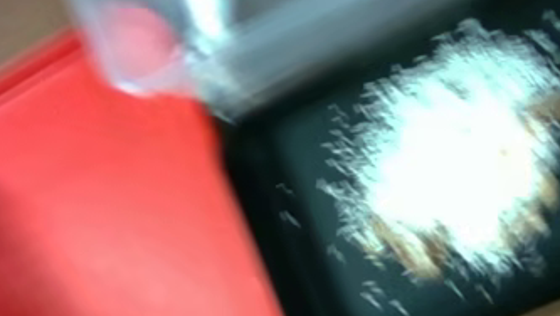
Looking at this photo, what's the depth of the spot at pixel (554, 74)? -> 32.0 cm
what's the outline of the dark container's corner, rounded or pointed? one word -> Rounded
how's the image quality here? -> Motion-blurred, with blown-out highlights
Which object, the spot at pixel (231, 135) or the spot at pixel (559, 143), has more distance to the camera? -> the spot at pixel (231, 135)
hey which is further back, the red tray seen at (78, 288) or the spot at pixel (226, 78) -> the red tray seen at (78, 288)
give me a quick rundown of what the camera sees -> A dark tray or container on the right holds a bright white pile of shredded-looking bits with some tan-brown pieces at its edges. A large flat red object fills the lower left, and a blurry translucent thing with a pinkish-red spot is at the top left. Small white bits are scattered over the dark surface around the pile.
